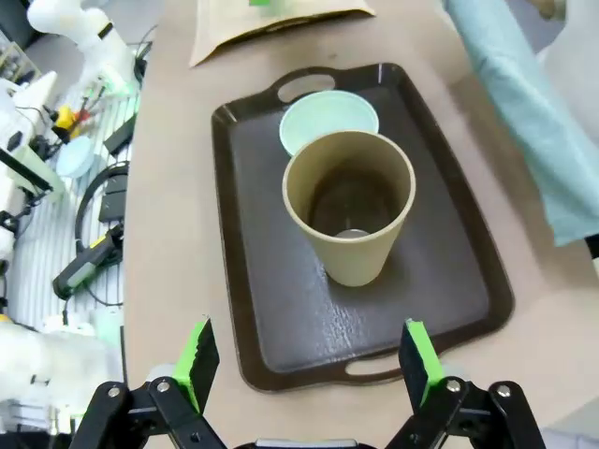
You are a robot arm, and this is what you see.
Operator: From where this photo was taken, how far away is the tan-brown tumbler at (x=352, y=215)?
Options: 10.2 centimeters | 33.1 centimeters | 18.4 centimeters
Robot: 33.1 centimeters
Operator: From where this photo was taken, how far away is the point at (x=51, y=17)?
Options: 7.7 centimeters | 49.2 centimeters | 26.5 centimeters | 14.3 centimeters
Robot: 49.2 centimeters
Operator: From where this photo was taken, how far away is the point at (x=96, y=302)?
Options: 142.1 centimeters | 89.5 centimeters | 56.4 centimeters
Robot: 56.4 centimeters
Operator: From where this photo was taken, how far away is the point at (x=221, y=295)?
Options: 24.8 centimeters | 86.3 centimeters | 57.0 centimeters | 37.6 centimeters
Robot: 37.6 centimeters
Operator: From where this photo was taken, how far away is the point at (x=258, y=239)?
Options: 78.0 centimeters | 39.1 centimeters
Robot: 39.1 centimeters
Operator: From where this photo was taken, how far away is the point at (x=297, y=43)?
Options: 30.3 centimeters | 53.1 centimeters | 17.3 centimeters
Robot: 53.1 centimeters
